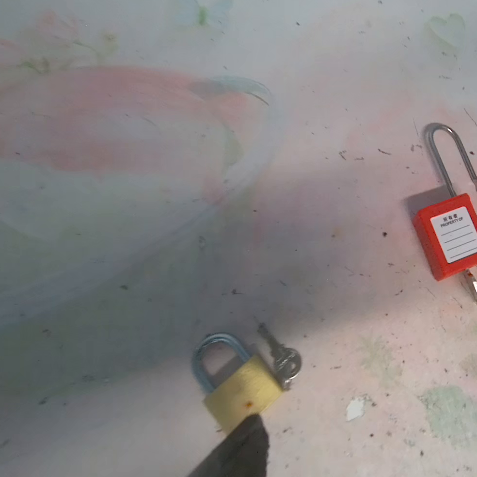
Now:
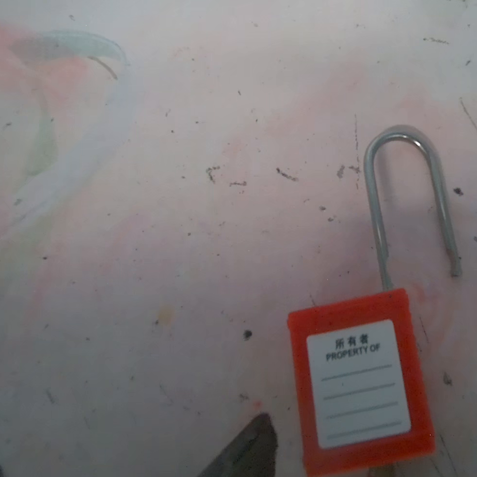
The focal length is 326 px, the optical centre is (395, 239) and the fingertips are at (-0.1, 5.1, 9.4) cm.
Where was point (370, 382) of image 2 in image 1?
[462, 233]
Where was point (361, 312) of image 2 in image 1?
[451, 205]
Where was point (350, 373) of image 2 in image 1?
[453, 230]
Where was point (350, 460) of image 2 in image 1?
[460, 266]
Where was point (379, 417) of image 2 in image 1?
[469, 246]
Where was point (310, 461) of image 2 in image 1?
[444, 269]
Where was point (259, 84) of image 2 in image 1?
[356, 104]
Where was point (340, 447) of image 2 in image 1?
[456, 261]
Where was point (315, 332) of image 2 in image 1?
[433, 216]
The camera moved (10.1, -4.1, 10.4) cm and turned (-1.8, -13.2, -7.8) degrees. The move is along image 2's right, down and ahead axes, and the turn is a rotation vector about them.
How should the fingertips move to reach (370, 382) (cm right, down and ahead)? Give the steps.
Same point in image 1: (462, 233)
Lens distortion: small
Without the rotation = (462, 233) rotated by (1.8, 13.2, 7.8) degrees = (547, 237)
Shift in x = 547 - 370 = 177 px
Pixels from centre = 547 - 395 = 152 px
Depth = (focal length * move right - pixels from centre * move ahead) / shift = (326 * 10.1 - 152 * 10.4) / 177 = (3292.6 - 1580.8) / 177 = 1711.8 / 177 = 9.7 cm
Right of the camera ≈ -0.7 cm
Down from the camera ≈ 3.9 cm
From the fingertips = (right, down, depth) - fingertips = (-0.7, 3.9, 9.7) - (-0.1, 5.1, 9.4) = (-0.6, -1.2, 0.3) cm
Between the fingers? maybe
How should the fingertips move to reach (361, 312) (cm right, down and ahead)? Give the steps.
Same point in image 1: (451, 205)
Lens distortion: small
Without the rotation = (451, 205) rotated by (1.8, 13.2, 7.8) degrees = (538, 206)
Shift in x = 538 - 361 = 177 px
Pixels from centre = 538 - 395 = 143 px
Depth = (focal length * move right - pixels from centre * move ahead) / shift = (326 * 10.1 - 143 * 10.4) / 177 = (3292.6 - 1487.2) / 177 = 1805.4 / 177 = 10.2 cm
Right of the camera ≈ -1.0 cm
Down from the camera ≈ 2.1 cm
From the fingertips = (right, down, depth) - fingertips = (-1.0, 2.1, 10.2) - (-0.1, 5.1, 9.4) = (-0.9, -3.0, 0.8) cm
Between the fingers? no
